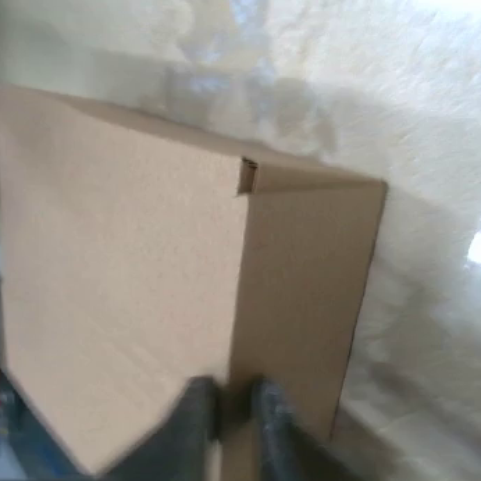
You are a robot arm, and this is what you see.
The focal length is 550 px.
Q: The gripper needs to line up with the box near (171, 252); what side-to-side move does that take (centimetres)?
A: About 1.6 centimeters left, I think.
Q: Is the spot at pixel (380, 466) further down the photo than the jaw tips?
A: Yes.
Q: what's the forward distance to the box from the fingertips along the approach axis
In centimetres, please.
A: The box is 2.1 centimeters ahead.
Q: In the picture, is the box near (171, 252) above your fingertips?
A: Yes.
